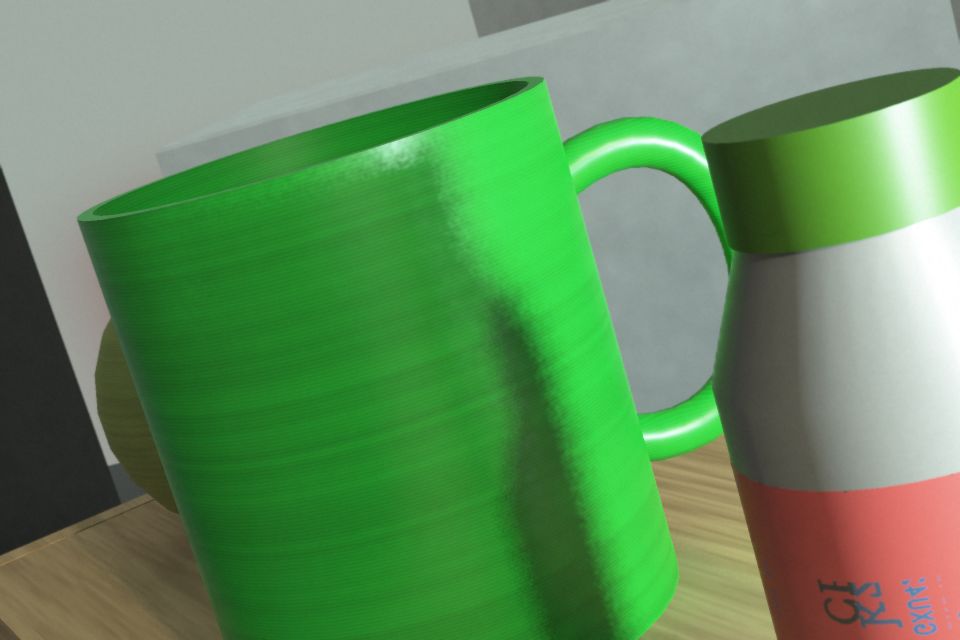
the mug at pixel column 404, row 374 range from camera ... 254 millimeters.
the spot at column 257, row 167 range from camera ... 329 millimeters.
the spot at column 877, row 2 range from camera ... 1519 millimeters.
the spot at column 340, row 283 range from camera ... 250 millimeters.
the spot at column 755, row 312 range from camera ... 175 millimeters.
